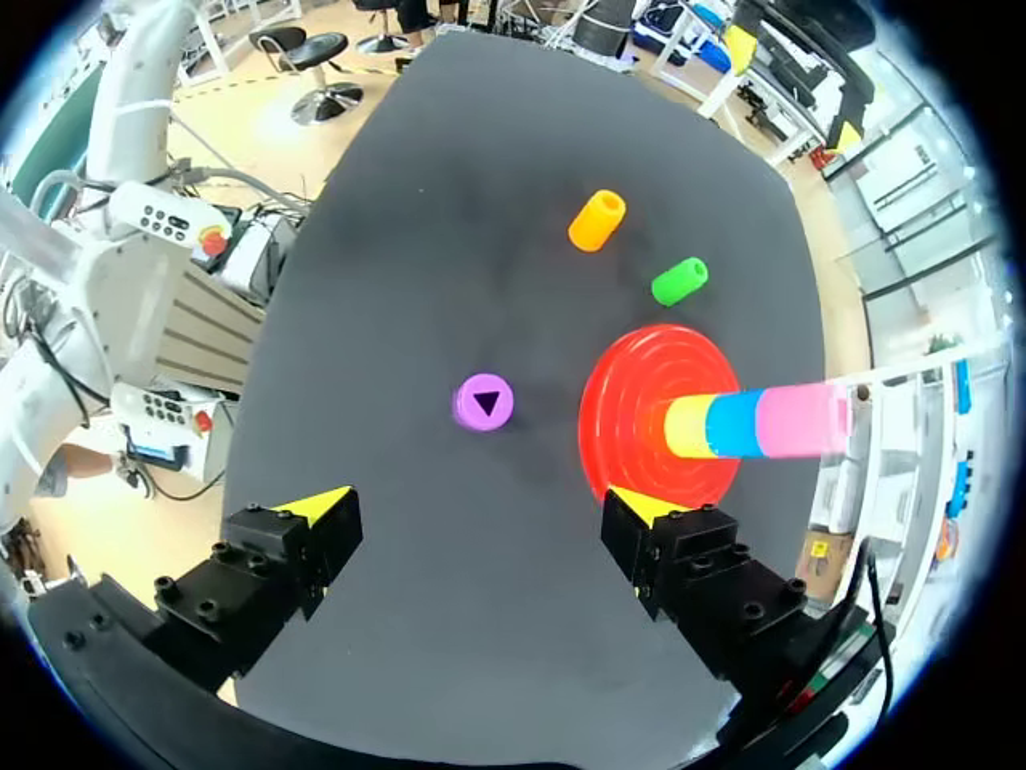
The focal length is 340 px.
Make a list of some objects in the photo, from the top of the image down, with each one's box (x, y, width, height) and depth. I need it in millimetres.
orange cylinder: [568, 189, 59, 63]; 223 mm
green cylinder: [651, 257, 58, 49]; 233 mm
red plate: [579, 324, 160, 185]; 234 mm
purple cylinder: [452, 374, 63, 58]; 190 mm
yellow cup: [664, 395, 53, 64]; 211 mm

